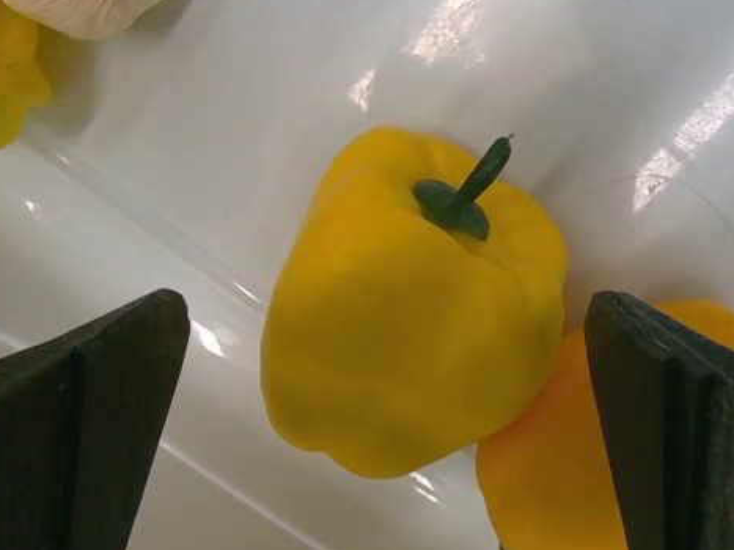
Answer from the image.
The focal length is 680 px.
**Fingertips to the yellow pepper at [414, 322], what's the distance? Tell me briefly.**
I'd put it at 8 mm.

